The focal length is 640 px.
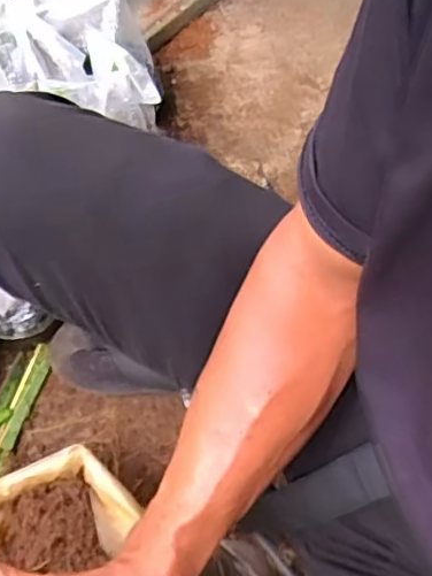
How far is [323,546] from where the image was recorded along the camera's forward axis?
47.5 cm

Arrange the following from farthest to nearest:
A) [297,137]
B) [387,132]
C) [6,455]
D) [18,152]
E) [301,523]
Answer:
1. [297,137]
2. [6,455]
3. [301,523]
4. [18,152]
5. [387,132]

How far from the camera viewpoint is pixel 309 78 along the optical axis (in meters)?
0.93

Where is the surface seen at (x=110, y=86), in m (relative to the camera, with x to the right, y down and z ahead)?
(-0.114, -0.219, 0.674)

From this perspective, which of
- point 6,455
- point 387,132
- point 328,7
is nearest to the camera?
point 387,132

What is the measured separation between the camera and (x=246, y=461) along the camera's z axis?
0.39m

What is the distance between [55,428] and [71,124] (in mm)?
417

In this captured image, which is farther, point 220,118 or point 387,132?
point 220,118

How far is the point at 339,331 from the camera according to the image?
0.39 m

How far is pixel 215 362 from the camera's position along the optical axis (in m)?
0.40

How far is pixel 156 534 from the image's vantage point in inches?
15.65

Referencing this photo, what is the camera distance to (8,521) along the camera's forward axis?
618 mm

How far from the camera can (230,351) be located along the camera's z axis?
15.65 inches

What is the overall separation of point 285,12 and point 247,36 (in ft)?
0.28

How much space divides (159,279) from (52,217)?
0.08 m

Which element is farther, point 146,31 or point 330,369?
point 146,31

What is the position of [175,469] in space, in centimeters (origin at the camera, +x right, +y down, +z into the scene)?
(-2.5, 10.9, 40.3)

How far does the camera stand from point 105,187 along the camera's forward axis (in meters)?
0.39

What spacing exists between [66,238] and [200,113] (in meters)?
0.55

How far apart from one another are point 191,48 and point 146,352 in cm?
65.1

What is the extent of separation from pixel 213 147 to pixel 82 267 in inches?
19.91

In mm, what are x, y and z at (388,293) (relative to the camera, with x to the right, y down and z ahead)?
(85, 2, 321)

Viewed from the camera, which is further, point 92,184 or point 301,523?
point 301,523
